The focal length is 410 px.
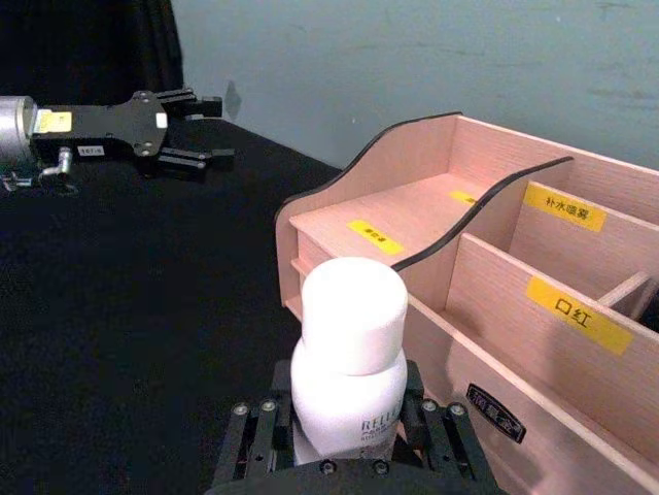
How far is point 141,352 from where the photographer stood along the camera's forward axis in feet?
0.98

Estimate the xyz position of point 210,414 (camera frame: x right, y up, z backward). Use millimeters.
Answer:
(-74, -106, -257)

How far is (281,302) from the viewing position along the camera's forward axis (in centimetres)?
35.2

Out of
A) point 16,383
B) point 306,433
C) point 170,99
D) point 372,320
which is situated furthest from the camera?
point 170,99

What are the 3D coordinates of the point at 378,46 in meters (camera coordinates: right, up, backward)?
(0.061, 0.240, -0.483)

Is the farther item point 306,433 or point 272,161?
point 272,161

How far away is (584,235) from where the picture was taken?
0.786 ft

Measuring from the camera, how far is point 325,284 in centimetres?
12.5

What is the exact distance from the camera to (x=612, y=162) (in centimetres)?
26.3

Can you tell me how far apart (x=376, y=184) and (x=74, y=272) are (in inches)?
11.55

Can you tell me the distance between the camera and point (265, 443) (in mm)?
121

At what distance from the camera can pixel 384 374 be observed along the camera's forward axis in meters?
0.13

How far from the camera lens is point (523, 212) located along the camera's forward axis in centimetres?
26.9

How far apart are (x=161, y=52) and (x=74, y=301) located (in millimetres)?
706

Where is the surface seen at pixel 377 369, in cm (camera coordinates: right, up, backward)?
(1.6, -3.8, -12.5)

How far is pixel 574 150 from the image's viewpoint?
0.930ft

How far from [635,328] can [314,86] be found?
0.53 meters

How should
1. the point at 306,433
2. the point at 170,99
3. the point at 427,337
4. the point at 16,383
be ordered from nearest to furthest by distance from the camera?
the point at 306,433 < the point at 427,337 < the point at 16,383 < the point at 170,99

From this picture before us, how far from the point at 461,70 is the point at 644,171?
0.22m

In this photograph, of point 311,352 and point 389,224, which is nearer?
point 311,352

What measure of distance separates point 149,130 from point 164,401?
21.1 centimetres

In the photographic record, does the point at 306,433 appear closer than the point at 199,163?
Yes

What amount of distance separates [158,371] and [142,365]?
0.55 inches
